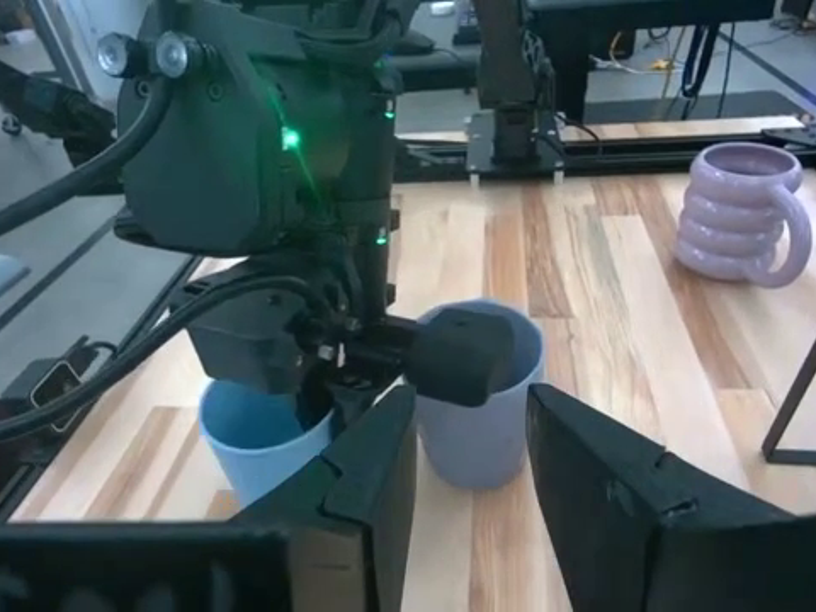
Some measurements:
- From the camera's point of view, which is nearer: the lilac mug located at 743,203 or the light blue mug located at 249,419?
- the light blue mug
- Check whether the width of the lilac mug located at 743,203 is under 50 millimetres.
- no
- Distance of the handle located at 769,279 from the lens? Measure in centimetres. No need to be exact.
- ~47 centimetres
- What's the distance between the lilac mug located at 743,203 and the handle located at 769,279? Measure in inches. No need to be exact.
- ~3 inches
